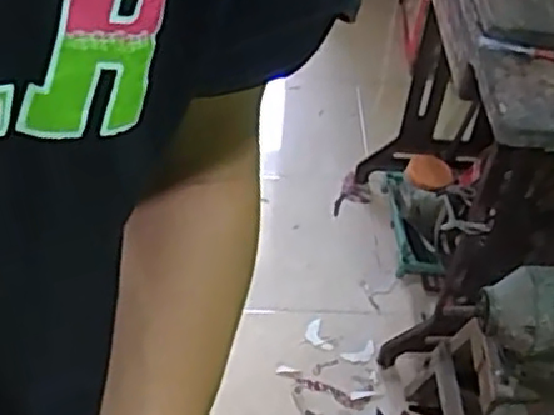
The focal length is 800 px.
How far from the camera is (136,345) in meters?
0.386

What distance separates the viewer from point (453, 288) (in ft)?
4.497

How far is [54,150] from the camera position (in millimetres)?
265

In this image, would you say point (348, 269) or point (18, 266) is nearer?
point (18, 266)

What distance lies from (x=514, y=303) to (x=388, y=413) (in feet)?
1.658

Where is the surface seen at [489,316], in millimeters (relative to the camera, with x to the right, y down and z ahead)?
(289, 148, 1060)

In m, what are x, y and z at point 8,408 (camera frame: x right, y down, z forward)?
(-0.111, 0.084, 0.335)

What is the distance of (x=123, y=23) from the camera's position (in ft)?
0.834

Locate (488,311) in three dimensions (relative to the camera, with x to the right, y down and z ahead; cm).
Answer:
(28.8, 14.2, 106.3)

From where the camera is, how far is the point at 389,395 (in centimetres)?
147.9

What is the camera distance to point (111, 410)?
0.382 meters

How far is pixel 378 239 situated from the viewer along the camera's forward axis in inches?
69.03

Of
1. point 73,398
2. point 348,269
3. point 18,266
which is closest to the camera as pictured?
point 18,266

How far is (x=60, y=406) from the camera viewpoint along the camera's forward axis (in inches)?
14.08

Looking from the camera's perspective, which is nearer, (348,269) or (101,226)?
(101,226)

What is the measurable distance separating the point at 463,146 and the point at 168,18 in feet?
5.244

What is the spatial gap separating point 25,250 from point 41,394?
88mm

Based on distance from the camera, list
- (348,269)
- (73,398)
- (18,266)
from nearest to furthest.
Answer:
1. (18,266)
2. (73,398)
3. (348,269)

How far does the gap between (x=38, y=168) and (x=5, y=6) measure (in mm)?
55

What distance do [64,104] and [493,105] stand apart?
787mm

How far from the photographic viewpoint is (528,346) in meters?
1.042

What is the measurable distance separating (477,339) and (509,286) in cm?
19.1
